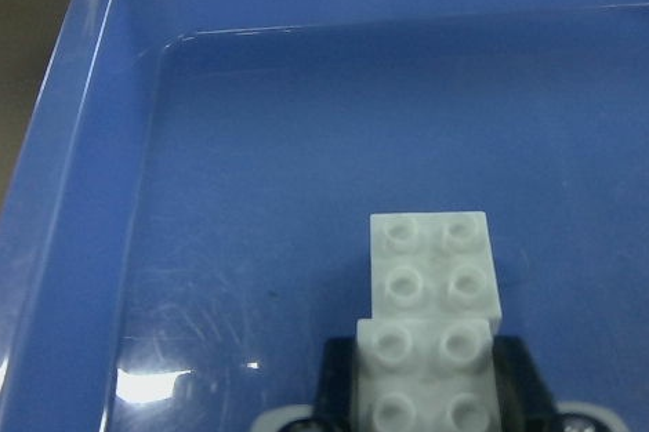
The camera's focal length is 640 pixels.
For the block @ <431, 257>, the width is 3.1 centimetres.
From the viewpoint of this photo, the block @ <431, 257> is 16.5 centimetres away.
